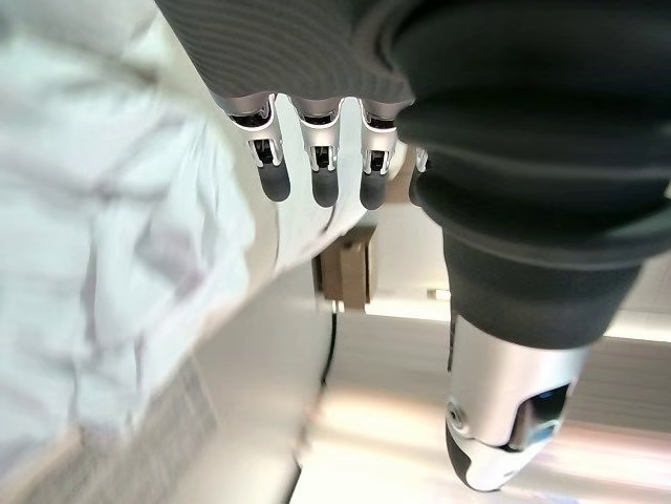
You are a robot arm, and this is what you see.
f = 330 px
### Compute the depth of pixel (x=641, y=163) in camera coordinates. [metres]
Measured from the camera, pixel (x=641, y=163) is 0.045m away.

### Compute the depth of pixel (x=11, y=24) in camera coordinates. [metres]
Measured from the camera, pixel (x=11, y=24) is 0.195m away.

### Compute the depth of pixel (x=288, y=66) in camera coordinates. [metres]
Measured from the camera, pixel (x=288, y=66) is 0.072m away.

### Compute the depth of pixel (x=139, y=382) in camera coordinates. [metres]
Measured from the camera, pixel (x=139, y=382) is 0.280m away.

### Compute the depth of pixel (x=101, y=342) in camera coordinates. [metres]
Measured from the camera, pixel (x=101, y=342) is 0.251m away.

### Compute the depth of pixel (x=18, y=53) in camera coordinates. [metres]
Measured from the camera, pixel (x=18, y=53) is 0.195m away.

